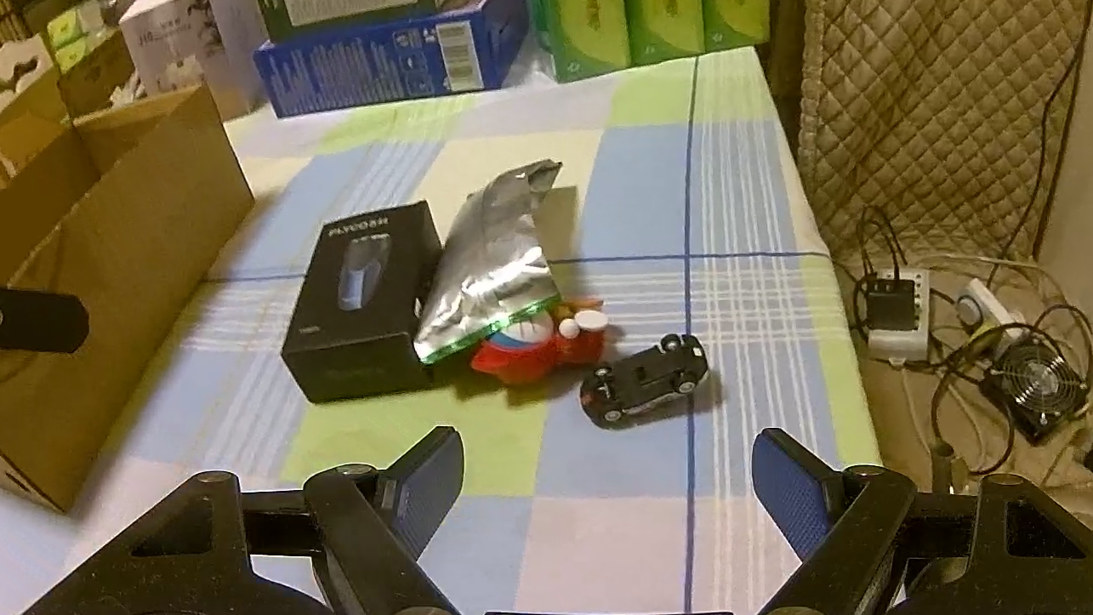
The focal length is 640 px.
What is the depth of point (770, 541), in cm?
26.3
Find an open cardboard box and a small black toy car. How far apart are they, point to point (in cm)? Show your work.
Open cardboard box: pixel (92, 244), depth ≈ 32.5 cm
Small black toy car: pixel (645, 380), depth ≈ 31.6 cm
Difference in the image plane ≈ 37.5 cm
Depth difference = 32.5 − 31.6 = 0.9 cm
Distance = √(difference in the image plane² + depth difference²) = √(37.5² + 0.9²) = 37.5 cm
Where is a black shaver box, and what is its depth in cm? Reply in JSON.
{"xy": [364, 287], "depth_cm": 35.4}
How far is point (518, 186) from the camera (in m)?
0.38
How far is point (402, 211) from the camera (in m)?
0.41
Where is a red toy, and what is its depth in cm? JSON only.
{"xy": [526, 350], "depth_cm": 31.9}
